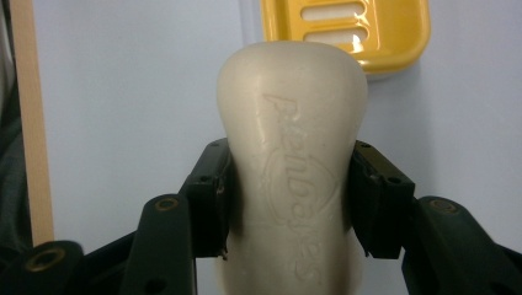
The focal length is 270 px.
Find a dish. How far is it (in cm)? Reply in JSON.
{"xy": [345, 28], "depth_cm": 17.6}
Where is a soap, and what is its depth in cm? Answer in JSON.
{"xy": [293, 171], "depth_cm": 6.9}
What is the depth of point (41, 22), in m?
0.188
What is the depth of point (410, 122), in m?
0.188
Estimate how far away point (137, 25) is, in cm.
18.7
